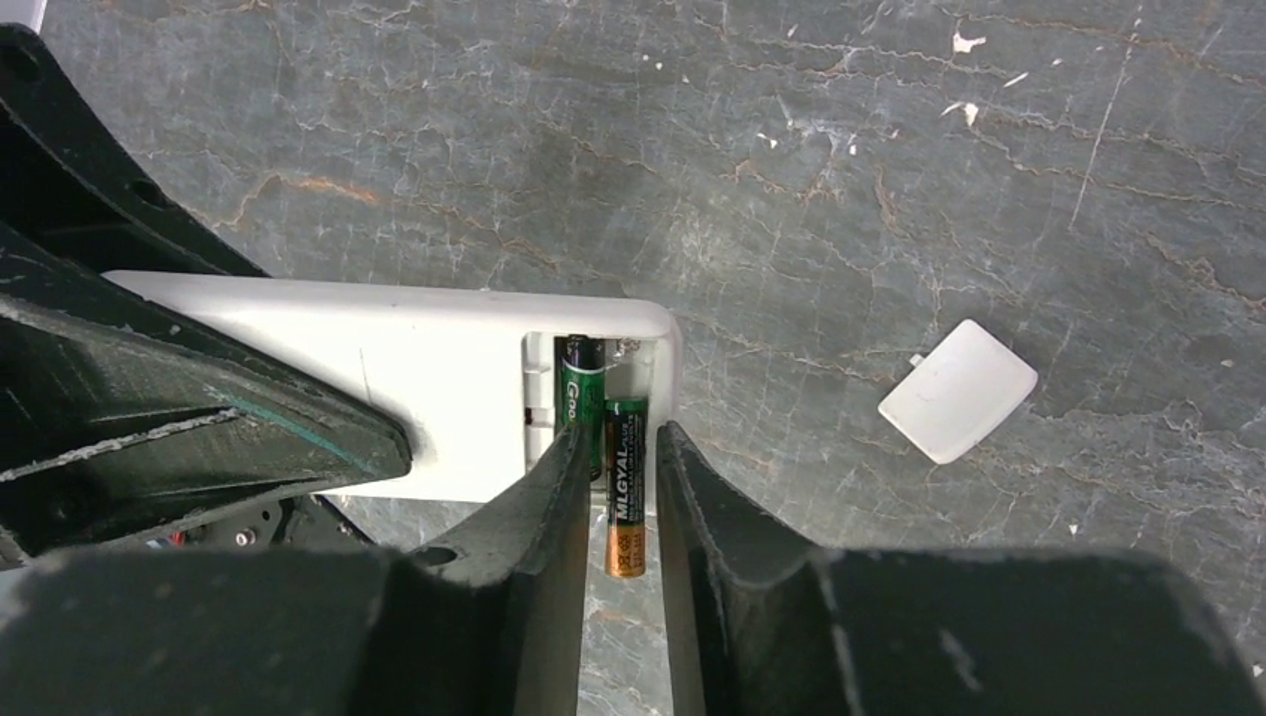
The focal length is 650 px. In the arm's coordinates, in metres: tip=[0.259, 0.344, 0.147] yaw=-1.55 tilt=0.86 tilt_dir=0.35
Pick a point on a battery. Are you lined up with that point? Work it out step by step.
Battery: at (626, 409)
Spot straight below the gripper: (622, 432)
Gap right in the picture ~ 0.003 m
Gap up in the picture ~ 0.007 m
Picture right, in the arm's axes = (cos(yaw), sin(yaw)) = (cos(-1.55), sin(-1.55)) = (0.021, -1.000)
Picture up, in the arm's axes = (-sin(yaw), cos(yaw)) = (1.000, 0.021)
Move = gap right * picture right + gap up * picture up = 0.003 * (0.021, -1.000) + 0.007 * (1.000, 0.021) = (0.007, -0.003) m
Target = tip + move = (0.259, 0.344) + (0.007, -0.003) = (0.266, 0.341) m
Distance to move = sqrt(0.007**2 + (-0.003)**2) = 0.008 m
Lined up (within 0.02 m)? 0.008 < 0.02, so yes
